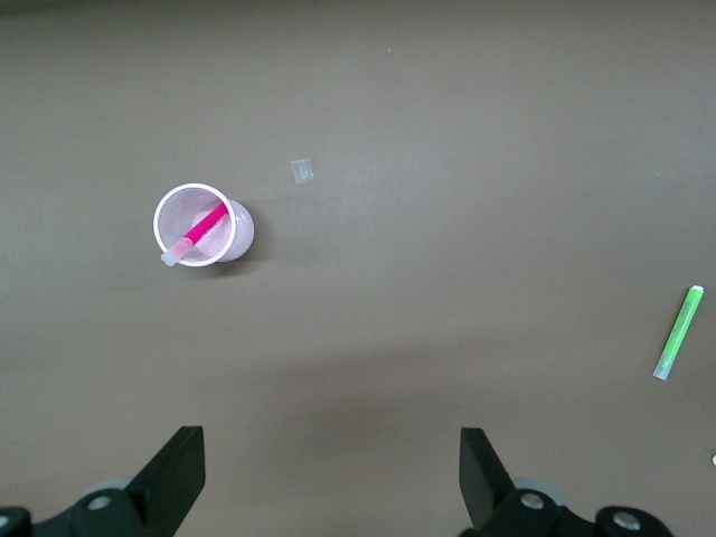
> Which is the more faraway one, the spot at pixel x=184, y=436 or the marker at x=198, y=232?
marker at x=198, y=232
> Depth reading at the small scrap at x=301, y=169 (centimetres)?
55.2
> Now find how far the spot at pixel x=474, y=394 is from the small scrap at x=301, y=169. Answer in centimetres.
37.1
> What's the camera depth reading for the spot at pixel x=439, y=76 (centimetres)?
54.4
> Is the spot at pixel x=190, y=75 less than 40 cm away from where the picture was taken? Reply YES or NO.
NO.
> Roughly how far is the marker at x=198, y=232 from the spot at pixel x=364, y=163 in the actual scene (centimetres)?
21.8
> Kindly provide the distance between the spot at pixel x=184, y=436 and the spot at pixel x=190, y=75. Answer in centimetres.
52.7
